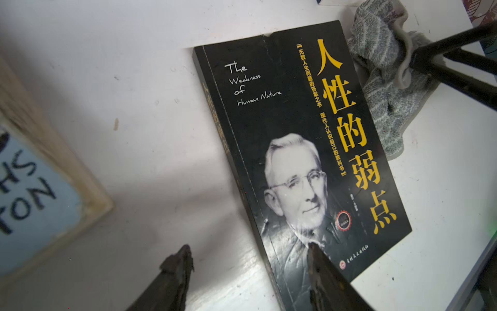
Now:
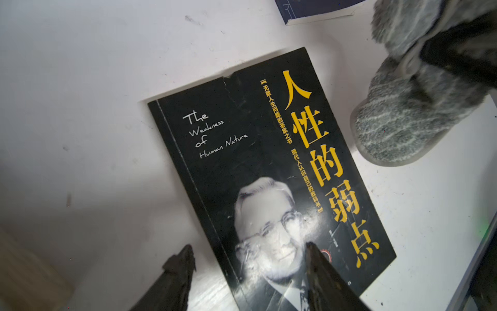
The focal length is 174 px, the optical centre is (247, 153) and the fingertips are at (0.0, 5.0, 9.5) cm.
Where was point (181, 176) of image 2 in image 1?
[219, 118]
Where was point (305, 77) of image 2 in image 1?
[338, 48]
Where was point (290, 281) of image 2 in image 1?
[312, 233]
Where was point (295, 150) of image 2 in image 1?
[324, 114]
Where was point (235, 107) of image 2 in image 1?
[272, 64]
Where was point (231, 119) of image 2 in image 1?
[267, 75]
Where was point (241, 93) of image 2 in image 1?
[278, 53]
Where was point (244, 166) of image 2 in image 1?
[276, 120]
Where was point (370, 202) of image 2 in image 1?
[391, 174]
